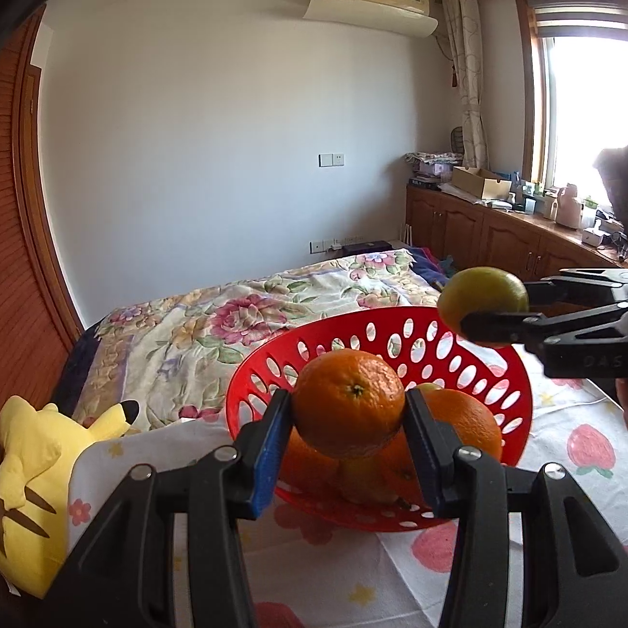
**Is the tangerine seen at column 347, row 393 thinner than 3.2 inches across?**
Yes.

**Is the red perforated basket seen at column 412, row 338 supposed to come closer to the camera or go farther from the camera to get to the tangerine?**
Closer.

